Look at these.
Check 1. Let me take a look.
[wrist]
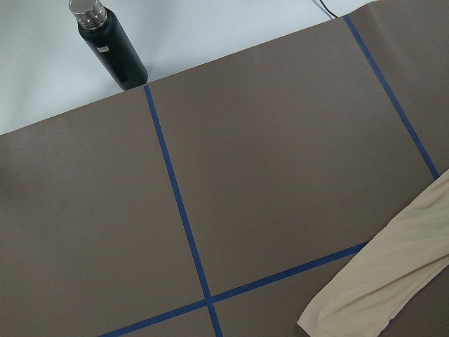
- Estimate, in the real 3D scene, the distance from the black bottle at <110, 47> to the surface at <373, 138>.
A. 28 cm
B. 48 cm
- B
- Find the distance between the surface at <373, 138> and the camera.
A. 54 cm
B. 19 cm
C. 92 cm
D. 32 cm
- A
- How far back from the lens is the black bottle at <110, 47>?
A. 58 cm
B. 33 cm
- A
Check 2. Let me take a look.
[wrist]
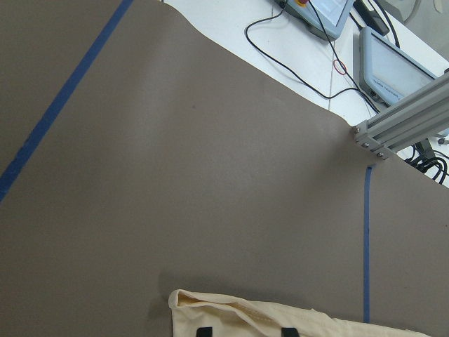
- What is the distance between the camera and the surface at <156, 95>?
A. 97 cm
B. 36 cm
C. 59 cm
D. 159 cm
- B
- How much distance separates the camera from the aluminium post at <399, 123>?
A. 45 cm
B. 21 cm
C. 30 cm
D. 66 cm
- A
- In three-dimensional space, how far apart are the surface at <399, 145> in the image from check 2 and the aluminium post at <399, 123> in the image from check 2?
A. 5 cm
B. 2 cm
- A
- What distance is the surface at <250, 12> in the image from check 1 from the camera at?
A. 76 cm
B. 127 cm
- A
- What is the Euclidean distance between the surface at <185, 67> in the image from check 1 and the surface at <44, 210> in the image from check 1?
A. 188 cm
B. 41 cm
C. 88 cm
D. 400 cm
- B
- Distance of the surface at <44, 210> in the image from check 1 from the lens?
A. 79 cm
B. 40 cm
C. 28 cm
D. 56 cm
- D
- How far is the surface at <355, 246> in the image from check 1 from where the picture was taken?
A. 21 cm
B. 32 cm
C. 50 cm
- C
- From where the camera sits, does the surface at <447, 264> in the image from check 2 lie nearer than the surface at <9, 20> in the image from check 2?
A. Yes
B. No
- B
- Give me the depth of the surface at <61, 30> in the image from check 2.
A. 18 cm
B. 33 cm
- B
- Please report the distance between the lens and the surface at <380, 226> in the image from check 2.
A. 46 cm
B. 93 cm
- A
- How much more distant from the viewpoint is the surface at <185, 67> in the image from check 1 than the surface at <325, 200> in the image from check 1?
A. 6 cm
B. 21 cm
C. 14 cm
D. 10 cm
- B
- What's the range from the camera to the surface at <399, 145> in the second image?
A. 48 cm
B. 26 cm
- A
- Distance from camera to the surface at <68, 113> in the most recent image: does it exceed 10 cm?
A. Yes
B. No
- A
